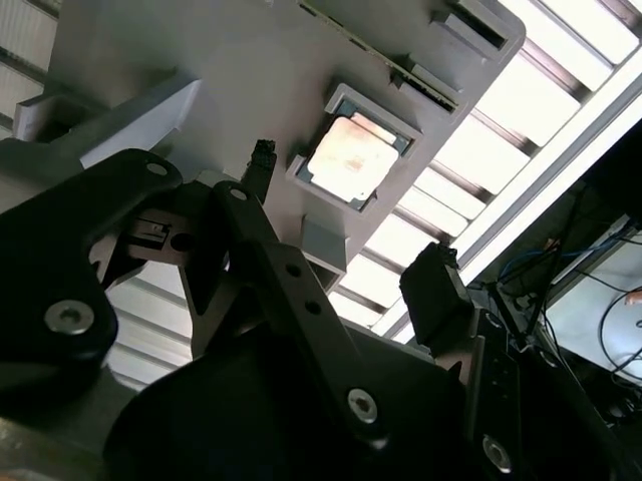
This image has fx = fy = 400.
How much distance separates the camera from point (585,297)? 123.5 centimetres
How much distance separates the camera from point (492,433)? 7.1 centimetres
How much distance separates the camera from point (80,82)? 22.8 centimetres
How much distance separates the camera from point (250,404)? 6.4 centimetres
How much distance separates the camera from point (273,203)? 26.7 centimetres
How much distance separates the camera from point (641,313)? 126.9 centimetres
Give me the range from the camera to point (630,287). 121.2 centimetres
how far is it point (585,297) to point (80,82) 142.7 centimetres
